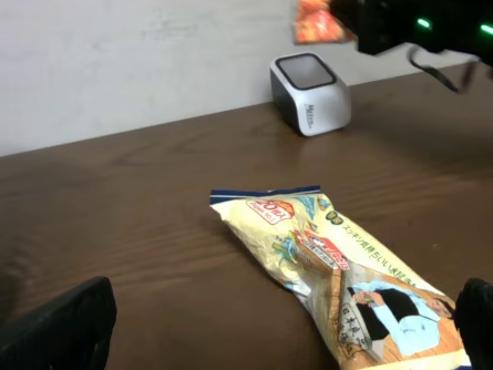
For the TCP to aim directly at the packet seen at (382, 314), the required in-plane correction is 2 in to the right and 4 in down.
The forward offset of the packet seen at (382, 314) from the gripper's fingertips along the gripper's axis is 3 in.
